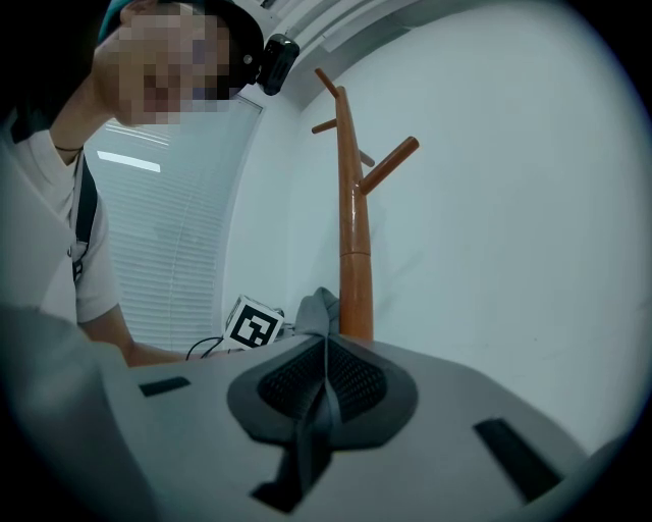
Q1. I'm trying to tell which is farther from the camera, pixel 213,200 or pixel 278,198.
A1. pixel 278,198

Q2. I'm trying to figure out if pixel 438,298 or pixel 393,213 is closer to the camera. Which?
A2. pixel 438,298

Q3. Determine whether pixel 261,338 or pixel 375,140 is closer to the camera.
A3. pixel 261,338

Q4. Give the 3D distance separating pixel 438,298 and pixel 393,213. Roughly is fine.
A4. about 24 cm

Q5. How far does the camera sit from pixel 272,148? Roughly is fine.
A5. about 79 cm

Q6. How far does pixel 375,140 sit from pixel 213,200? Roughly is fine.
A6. about 69 cm

